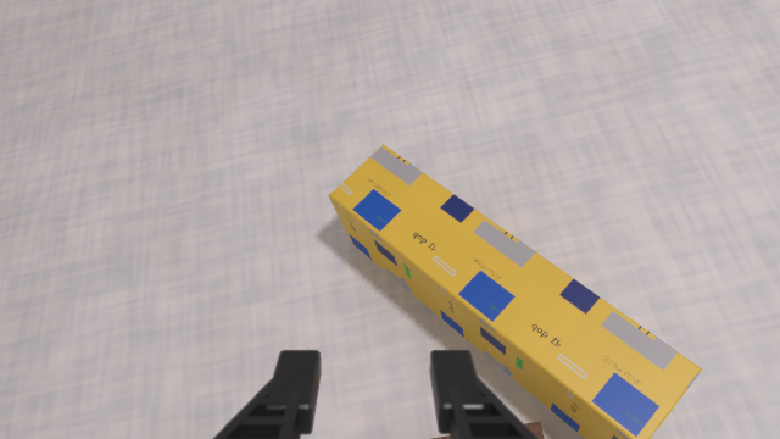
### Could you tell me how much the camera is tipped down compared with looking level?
59°.

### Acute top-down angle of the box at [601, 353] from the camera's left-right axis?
44°.

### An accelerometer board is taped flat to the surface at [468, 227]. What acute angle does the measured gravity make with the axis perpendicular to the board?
0°.

